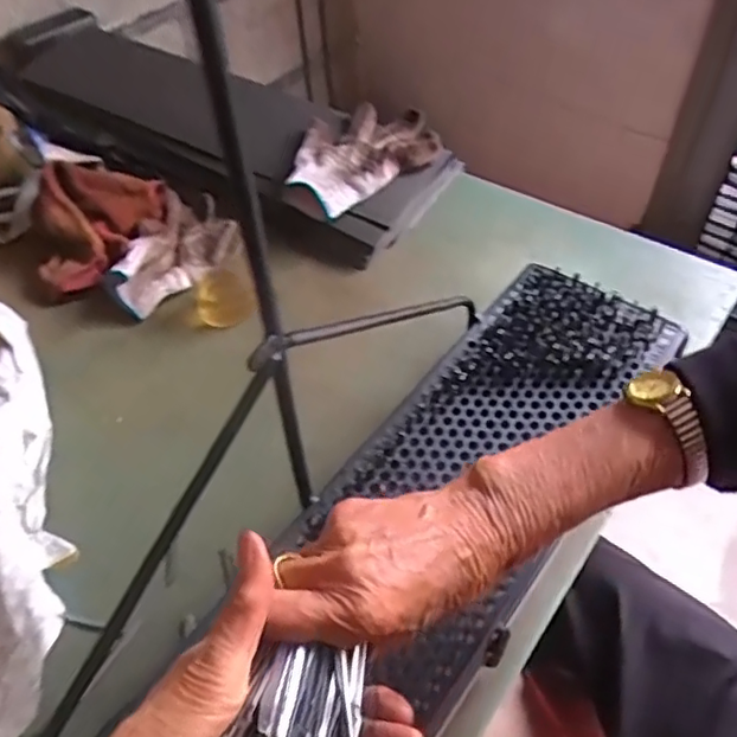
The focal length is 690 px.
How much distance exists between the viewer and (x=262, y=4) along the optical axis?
1.48m

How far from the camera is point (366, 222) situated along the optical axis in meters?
0.73

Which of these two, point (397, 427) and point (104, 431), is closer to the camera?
point (397, 427)

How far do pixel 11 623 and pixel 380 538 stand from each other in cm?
25.9

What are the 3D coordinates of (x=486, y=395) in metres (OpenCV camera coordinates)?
(0.089, 0.020, 0.525)

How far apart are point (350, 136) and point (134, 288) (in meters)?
0.31

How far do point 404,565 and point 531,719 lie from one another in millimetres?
787

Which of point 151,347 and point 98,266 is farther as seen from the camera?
point 98,266

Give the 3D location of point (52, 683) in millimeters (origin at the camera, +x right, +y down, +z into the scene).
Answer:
(-211, 210, 462)

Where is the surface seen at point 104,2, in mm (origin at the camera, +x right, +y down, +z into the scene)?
(-472, -655, 1239)

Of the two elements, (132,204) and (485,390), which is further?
(132,204)

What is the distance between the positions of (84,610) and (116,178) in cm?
47.0

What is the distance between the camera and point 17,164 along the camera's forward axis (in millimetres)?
801

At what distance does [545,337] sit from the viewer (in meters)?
0.53

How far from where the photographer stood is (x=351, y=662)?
31.9cm

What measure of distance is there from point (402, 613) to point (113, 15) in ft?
4.24

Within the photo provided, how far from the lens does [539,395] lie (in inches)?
20.40

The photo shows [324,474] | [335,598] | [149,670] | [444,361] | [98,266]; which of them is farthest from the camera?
[98,266]

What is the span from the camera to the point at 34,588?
17.57 inches

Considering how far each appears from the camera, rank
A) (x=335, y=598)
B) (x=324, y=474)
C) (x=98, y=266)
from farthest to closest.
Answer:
(x=98, y=266) > (x=324, y=474) > (x=335, y=598)

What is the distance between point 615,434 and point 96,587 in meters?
0.37

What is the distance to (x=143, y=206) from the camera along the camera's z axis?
0.76 m

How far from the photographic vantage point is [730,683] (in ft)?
1.59
